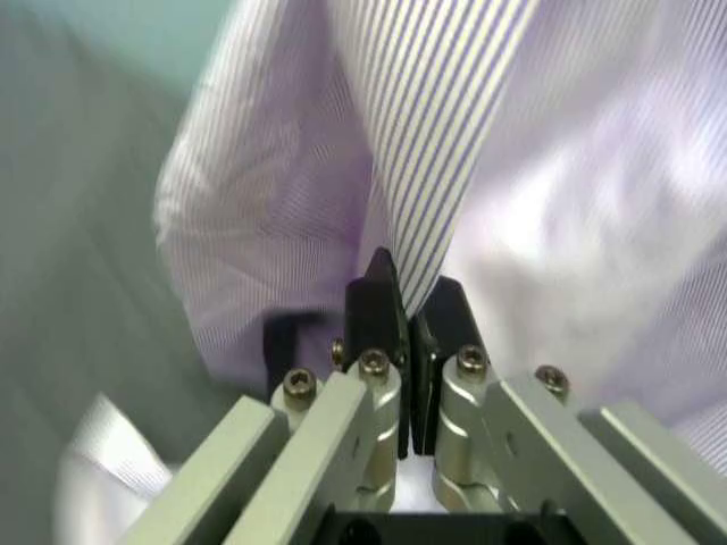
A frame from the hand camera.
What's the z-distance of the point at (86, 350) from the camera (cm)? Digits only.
30.9
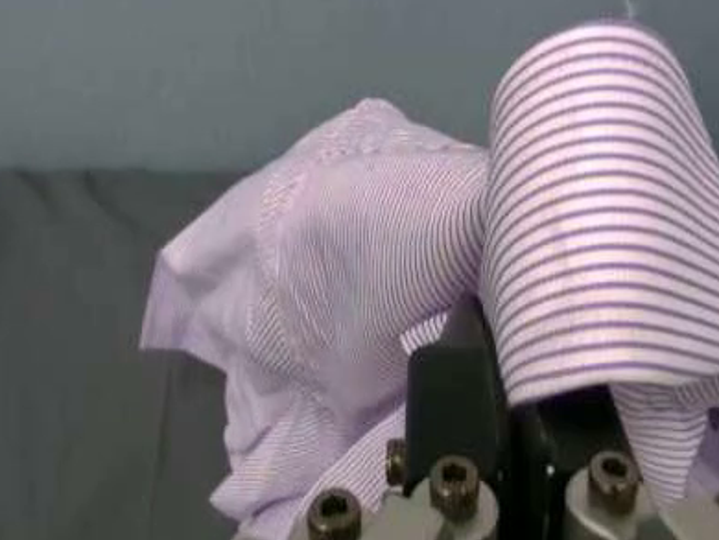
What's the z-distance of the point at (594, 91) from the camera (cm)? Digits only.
11.0
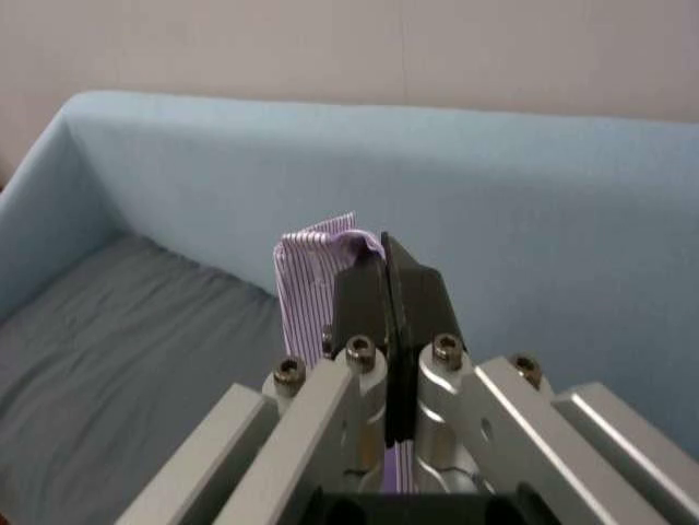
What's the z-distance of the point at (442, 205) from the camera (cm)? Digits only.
60.7
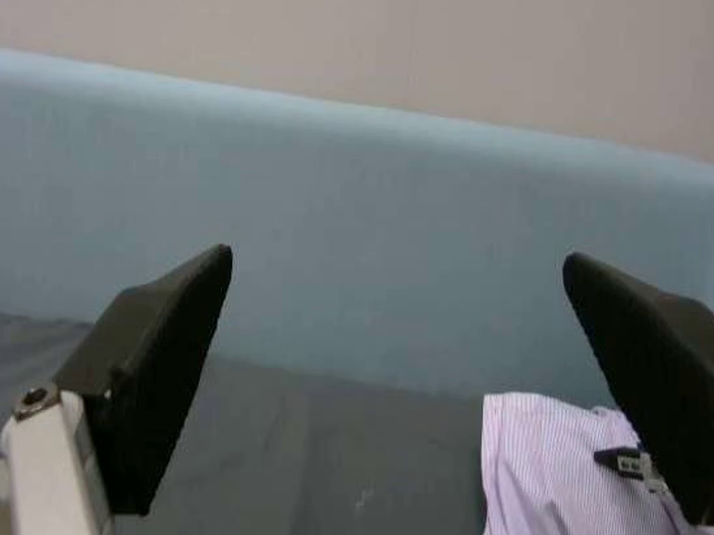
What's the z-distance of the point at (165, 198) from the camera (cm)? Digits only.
77.6
